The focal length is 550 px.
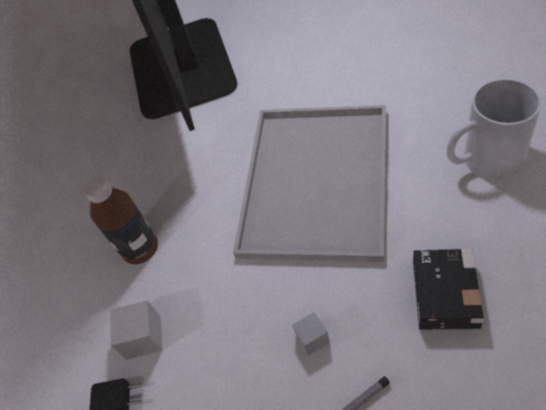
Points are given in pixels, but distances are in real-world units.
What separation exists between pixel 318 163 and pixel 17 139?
1.749 ft

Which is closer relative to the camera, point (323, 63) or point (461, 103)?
point (461, 103)

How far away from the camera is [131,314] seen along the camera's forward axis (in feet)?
2.175

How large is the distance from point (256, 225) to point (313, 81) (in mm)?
287

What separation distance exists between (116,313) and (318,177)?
0.327 metres

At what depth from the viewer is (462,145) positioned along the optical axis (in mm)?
777

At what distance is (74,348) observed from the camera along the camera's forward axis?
0.703 m

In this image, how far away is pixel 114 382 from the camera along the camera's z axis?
25.40 inches

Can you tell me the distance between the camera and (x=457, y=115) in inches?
31.90

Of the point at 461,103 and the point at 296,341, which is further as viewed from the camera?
the point at 461,103

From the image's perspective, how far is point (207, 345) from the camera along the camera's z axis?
2.209 feet

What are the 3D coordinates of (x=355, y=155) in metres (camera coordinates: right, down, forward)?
(0.119, -0.072, 0.799)

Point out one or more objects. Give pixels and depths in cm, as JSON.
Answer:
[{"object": "block", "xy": [310, 333], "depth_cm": 62.7}, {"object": "cube", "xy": [136, 330], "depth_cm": 65.0}, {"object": "tray", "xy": [316, 186], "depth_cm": 77.9}, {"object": "monitor", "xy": [195, 69], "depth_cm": 96.4}]

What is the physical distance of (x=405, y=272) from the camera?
0.681 metres

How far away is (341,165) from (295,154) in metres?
0.073

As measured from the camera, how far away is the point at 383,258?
68.8 centimetres

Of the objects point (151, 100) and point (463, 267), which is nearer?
point (463, 267)

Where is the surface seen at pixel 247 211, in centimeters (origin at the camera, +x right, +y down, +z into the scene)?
(-3.5, 0.9, 77.5)
